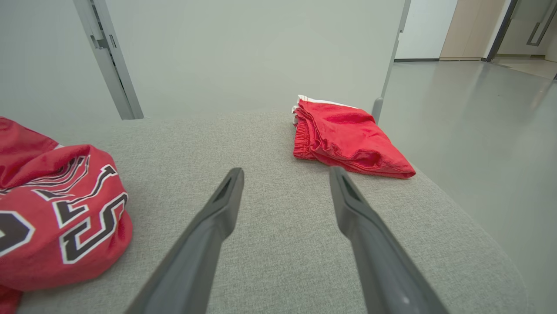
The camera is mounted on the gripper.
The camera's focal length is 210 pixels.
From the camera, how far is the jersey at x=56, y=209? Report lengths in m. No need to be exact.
0.16 m
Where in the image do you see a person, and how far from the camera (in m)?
person not found
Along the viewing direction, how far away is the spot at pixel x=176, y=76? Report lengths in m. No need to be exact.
0.70 m
